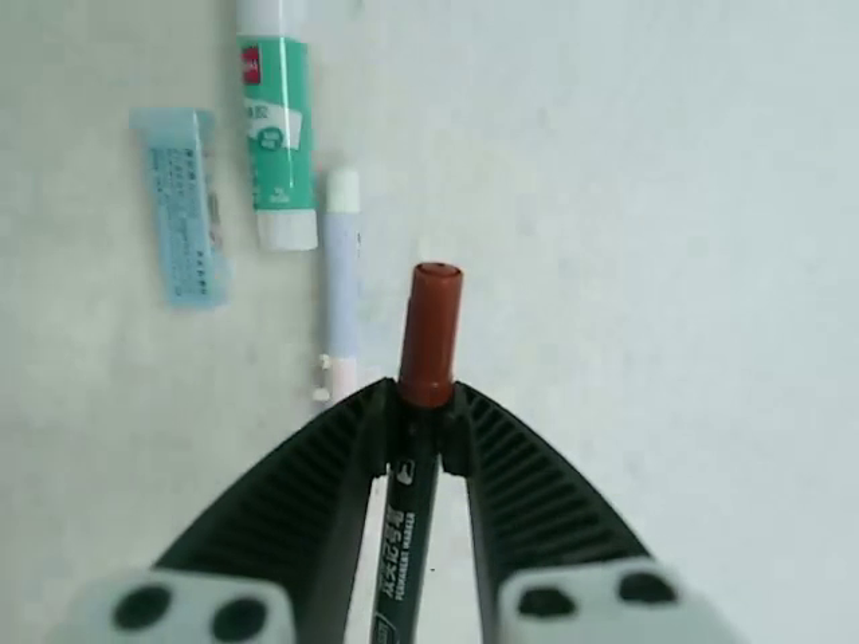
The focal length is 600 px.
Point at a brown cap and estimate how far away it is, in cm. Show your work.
Location: (432, 329)
Edges: (423, 407), (437, 261)
Apparent size = √((437 - 423)² + (407 - 261)²) = 147 px
Real size ≈ 3.2 cm
Depth = focal length × real size / apparent size = 600 × 3.2 / 147 = 13.1 cm
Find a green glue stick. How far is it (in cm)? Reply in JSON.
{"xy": [275, 128], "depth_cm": 20.7}
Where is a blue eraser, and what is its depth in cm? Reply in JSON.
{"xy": [184, 207], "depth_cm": 22.0}
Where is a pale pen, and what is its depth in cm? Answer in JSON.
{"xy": [341, 262], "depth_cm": 23.9}
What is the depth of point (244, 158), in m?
0.224
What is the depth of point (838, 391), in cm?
28.9
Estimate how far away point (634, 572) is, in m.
0.080
